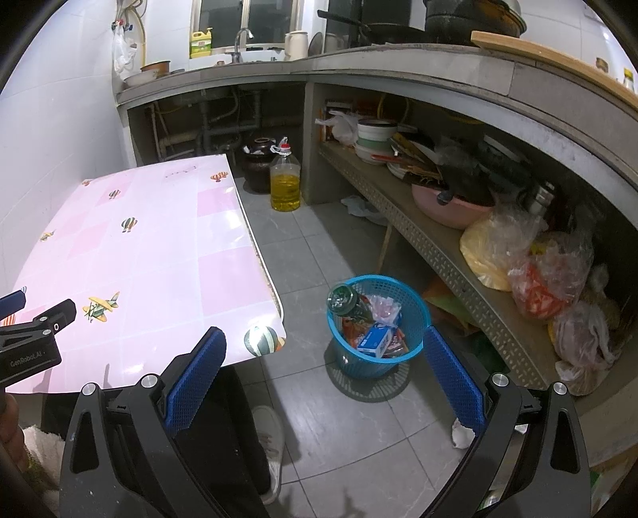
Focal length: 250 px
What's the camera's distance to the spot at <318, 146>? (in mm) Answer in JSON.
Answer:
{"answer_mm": 1035}
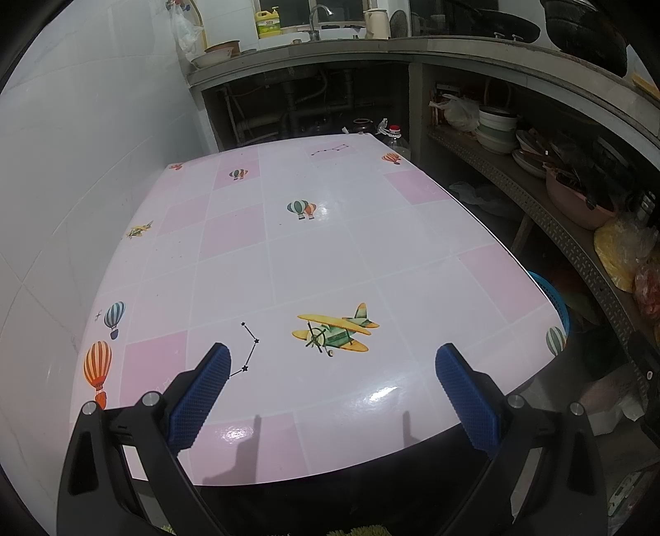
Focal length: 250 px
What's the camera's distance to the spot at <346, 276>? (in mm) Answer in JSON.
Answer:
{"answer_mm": 236}
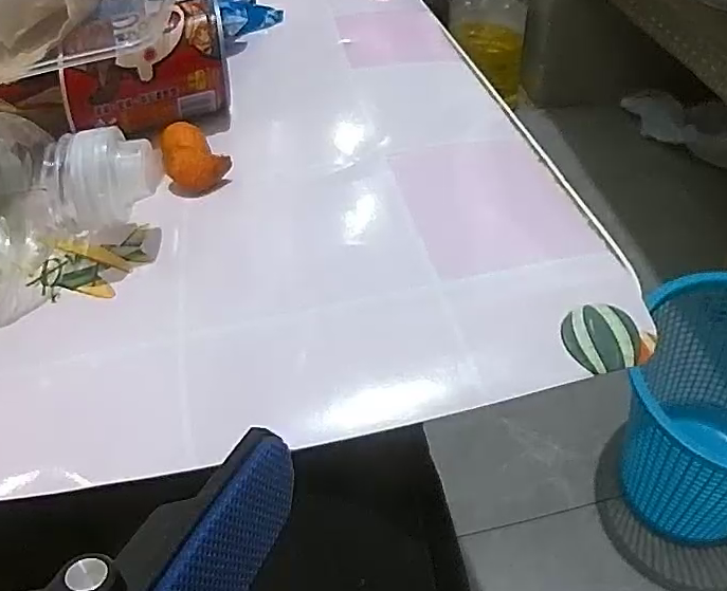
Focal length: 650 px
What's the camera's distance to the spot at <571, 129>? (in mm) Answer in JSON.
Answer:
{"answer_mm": 1179}
